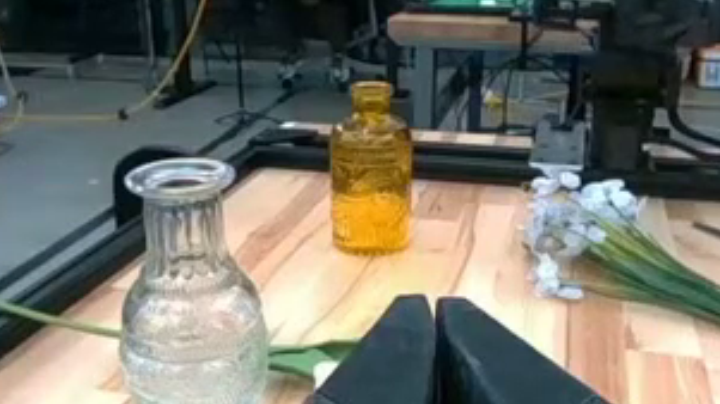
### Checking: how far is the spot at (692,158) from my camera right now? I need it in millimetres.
772 millimetres

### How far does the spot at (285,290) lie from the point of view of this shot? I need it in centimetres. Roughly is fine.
55 centimetres

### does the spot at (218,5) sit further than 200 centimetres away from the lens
yes

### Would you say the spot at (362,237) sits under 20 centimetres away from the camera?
no

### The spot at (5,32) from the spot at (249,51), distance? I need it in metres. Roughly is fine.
1.83 metres

